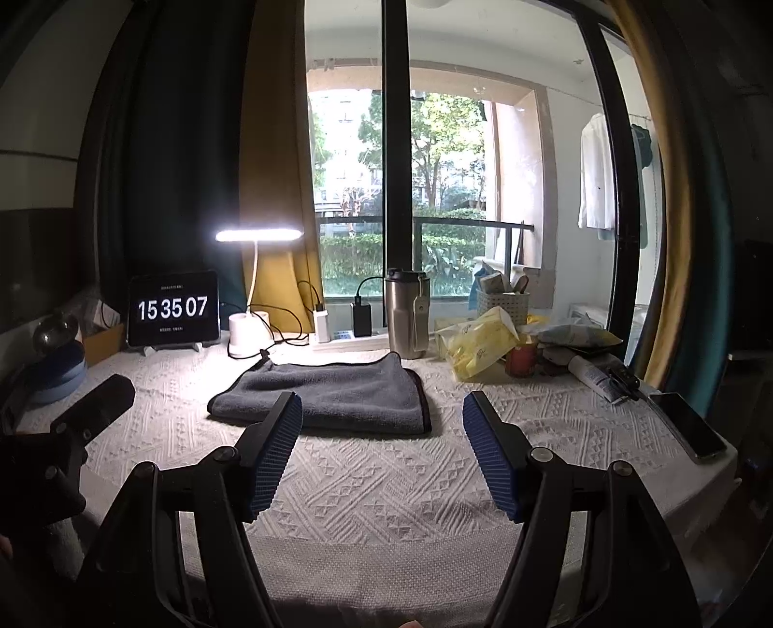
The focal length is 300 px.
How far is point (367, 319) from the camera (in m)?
0.617
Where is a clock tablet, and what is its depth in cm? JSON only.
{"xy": [173, 309], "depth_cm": 57.5}
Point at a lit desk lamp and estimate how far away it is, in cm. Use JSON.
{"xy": [251, 329], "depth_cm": 59.4}
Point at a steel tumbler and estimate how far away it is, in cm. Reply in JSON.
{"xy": [407, 314], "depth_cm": 54.1}
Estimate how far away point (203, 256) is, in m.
0.623
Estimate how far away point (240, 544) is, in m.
0.044
